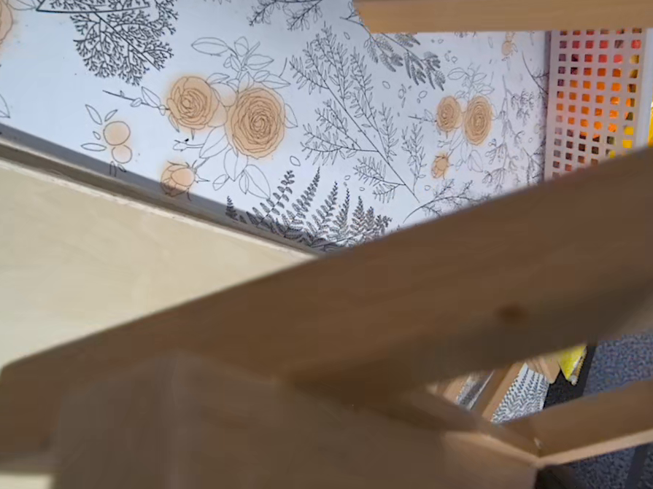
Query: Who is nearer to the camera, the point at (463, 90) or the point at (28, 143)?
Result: point at (28, 143)
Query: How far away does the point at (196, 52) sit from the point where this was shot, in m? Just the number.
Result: 0.257
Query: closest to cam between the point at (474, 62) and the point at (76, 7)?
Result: point at (76, 7)
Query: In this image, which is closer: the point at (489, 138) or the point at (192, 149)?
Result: point at (192, 149)
